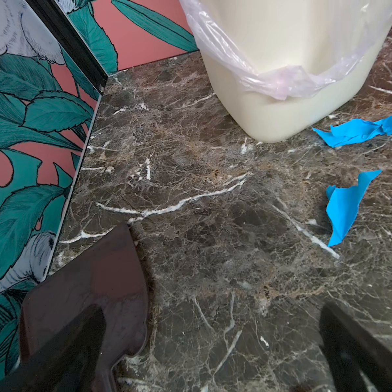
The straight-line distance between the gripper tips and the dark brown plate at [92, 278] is 10 inches.
